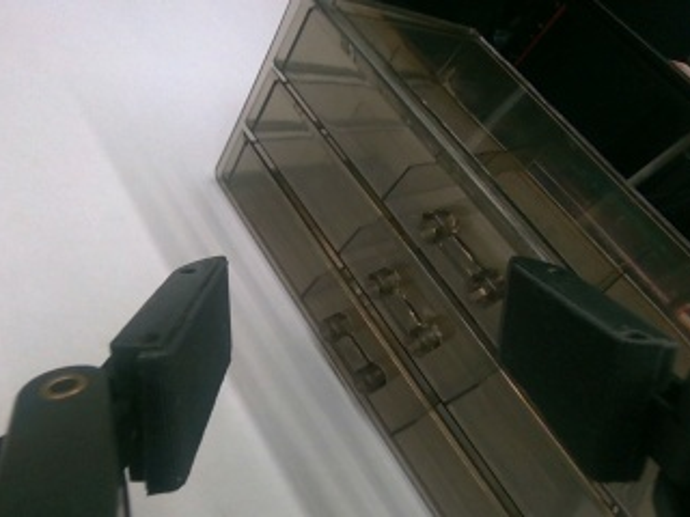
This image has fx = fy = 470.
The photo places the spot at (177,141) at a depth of 24.1 cm.
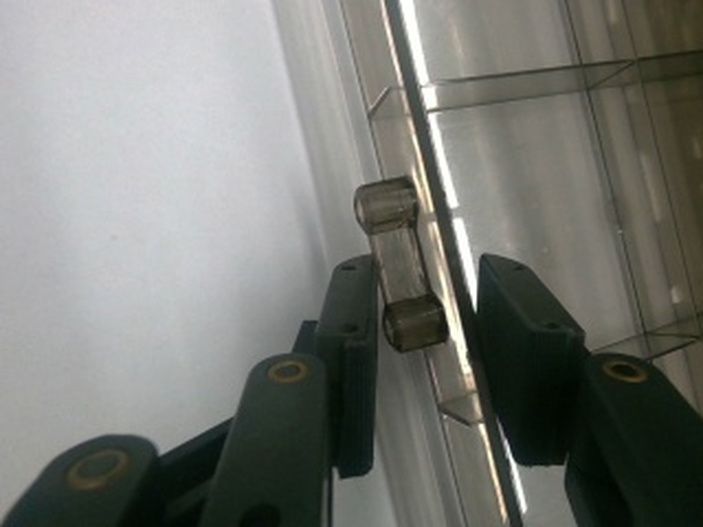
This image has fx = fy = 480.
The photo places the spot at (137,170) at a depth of 10.7 cm.
